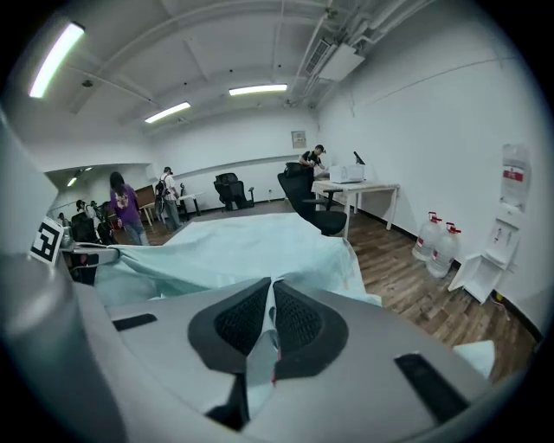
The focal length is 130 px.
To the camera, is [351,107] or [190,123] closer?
[351,107]

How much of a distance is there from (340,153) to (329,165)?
0.630m

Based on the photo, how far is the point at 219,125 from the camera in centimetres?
329.8

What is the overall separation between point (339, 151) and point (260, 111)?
2570 mm

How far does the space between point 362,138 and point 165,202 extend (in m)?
4.605

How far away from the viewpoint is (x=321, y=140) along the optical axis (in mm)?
3510

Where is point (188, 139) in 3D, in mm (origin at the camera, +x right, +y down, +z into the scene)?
(-2693, -2453, 3331)

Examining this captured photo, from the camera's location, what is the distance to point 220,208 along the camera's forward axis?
424.3cm

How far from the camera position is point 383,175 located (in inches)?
68.82

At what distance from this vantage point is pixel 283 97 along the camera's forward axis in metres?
2.841

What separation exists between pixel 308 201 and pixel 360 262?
918 mm

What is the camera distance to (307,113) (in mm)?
3375

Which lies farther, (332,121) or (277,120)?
(277,120)

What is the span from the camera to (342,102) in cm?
217.0

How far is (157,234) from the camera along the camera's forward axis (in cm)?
286.5

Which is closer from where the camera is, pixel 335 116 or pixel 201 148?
pixel 335 116

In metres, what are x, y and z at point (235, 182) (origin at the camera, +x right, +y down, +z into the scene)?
(-0.632, -0.563, 2.042)
